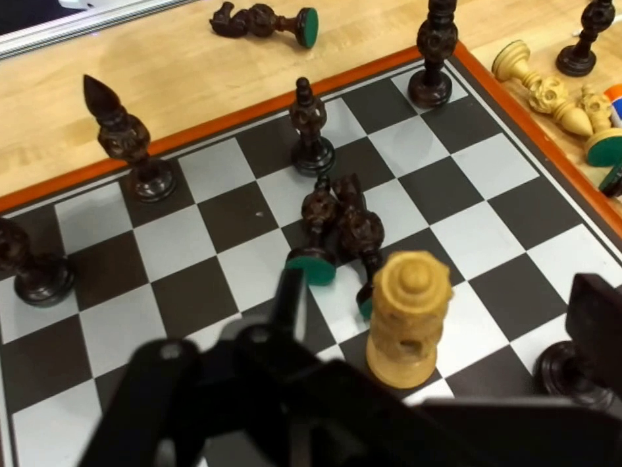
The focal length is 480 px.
The camera's distance to the spot at 10,280 comes out to 290 mm.
Measured point to point, the white king located at 408,321 and the spot at 132,229 are 196 mm apart.
The spot at 162,60 appears at a camera distance of 401 mm.
